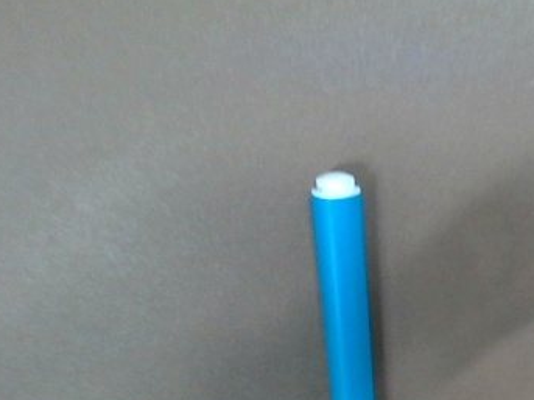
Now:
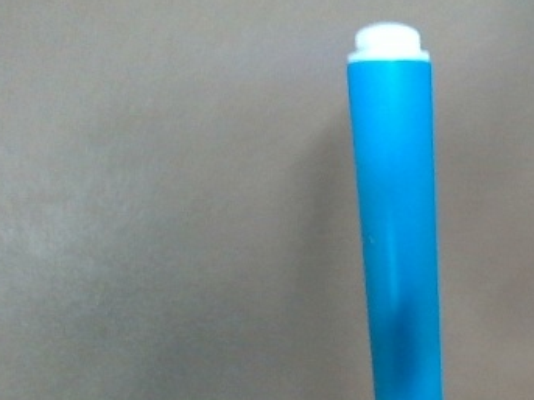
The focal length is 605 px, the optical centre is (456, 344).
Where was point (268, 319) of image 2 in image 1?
[297, 306]
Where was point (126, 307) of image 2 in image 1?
[158, 276]
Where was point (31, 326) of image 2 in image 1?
[63, 284]
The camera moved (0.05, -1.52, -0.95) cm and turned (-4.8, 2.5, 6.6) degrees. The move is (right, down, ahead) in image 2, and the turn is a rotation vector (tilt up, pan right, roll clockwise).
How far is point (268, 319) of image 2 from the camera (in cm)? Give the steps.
Same point in image 1: (297, 306)
Lens distortion: small
Without the rotation = (297, 306) rotated by (4.8, -2.5, -6.6) degrees = (261, 275)
Disparity in y = 275 - 319 = -44 px
Pixels from centre = 275 - 344 = -69 px
Depth = (focal length * move down - pixels from centre * move ahead) / disparity = (605 * (-1.52) - (-69) * (-0.95)) / (-44) = (-919.6 - 65.55) / (-44) = -985.15 / (-44) = 22.4 cm
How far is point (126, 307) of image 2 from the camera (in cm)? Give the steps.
Same point in image 1: (158, 276)
Lens distortion: small
Without the rotation = (158, 276) rotated by (4.8, -2.5, -6.6) degrees = (112, 260)
Disparity in y = 260 - 307 = -47 px
Pixels from centre = 260 - 344 = -84 px
Depth = (focal length * move down - pixels from centre * move ahead) / disparity = (605 * (-1.52) - (-84) * (-0.95)) / (-47) = (-919.6 - 79.8) / (-47) = -999.4 / (-47) = 21.3 cm
